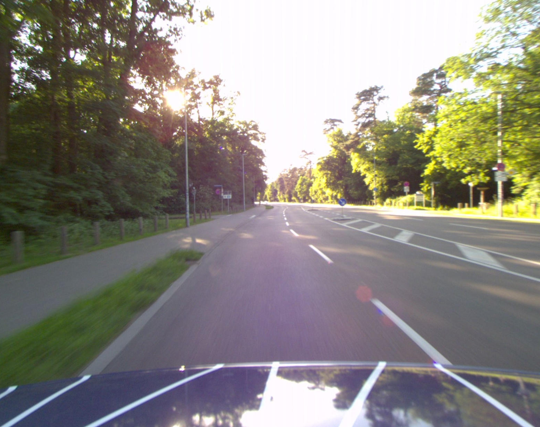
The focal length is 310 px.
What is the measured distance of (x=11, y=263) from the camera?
8.74 m

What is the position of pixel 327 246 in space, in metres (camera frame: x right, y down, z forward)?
(2.11, 1.18, 11.54)

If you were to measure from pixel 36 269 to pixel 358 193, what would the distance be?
62746 mm

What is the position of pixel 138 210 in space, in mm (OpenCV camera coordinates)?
(-6875, -183, 16636)

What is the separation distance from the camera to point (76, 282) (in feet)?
22.9

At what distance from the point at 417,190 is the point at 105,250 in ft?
157

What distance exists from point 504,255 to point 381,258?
10.4ft

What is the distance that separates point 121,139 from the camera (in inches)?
597

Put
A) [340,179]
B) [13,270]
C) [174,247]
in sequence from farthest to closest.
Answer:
[340,179] → [174,247] → [13,270]

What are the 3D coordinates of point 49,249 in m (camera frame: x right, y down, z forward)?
(-7.12, 1.16, 10.41)

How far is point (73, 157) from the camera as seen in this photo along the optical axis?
16586 millimetres

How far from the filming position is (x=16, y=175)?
11.3m

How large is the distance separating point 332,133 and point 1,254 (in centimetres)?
7333

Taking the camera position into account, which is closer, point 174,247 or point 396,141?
point 174,247

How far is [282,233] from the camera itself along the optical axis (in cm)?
1690

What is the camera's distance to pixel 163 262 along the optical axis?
7.85 m

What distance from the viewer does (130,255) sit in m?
10.2

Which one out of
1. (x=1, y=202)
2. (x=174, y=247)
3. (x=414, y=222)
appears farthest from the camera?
(x=414, y=222)

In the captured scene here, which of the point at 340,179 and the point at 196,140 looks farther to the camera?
the point at 340,179

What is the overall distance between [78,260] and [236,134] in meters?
41.5

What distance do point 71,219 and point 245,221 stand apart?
13.1 m

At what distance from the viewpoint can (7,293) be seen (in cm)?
619

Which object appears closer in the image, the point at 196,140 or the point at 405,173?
the point at 196,140
